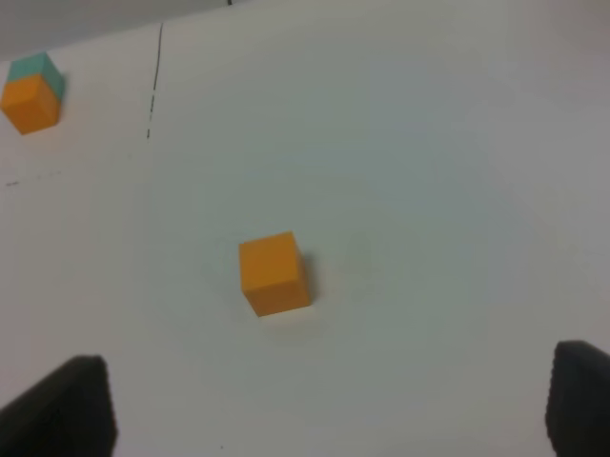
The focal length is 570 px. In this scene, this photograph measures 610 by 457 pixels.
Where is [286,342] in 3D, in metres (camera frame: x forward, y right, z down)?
(0.392, -0.011, 0.075)

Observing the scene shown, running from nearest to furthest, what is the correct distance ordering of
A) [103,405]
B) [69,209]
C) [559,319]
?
[103,405] → [559,319] → [69,209]

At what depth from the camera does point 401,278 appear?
406mm

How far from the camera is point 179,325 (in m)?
0.418

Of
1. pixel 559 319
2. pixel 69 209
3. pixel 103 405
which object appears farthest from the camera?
pixel 69 209

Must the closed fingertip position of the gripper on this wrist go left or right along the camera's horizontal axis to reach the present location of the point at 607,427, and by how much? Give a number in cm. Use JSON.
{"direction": "right", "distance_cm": 4.7}

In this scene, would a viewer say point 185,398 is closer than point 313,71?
Yes

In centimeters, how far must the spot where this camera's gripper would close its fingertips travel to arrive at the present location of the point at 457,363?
26.1

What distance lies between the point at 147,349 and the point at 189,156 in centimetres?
20.0

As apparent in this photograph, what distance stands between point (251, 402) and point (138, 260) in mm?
164

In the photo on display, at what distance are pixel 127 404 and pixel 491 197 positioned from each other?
0.983 ft

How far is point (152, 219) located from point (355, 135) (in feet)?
0.630

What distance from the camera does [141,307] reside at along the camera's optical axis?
17.14 inches

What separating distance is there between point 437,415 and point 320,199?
0.649 ft

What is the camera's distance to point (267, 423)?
35.8cm

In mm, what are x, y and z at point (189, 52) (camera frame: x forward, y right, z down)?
(652, -128, -203)

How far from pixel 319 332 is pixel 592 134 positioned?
0.269m

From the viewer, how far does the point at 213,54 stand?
64.0 cm

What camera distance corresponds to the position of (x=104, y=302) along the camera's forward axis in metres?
0.445

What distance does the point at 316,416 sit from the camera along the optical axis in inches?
13.98

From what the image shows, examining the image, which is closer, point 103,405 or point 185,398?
point 103,405

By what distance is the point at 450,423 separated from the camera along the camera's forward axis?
33.8 centimetres

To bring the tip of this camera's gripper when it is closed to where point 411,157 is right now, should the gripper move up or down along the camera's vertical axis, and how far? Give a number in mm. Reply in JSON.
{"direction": "up", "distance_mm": 93}

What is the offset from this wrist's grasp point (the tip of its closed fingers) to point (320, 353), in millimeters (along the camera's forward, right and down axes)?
(262, 7, 50)

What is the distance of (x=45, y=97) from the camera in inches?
23.94

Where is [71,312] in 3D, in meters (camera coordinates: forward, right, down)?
(0.445, -0.178, 0.062)

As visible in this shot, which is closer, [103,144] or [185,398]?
[185,398]
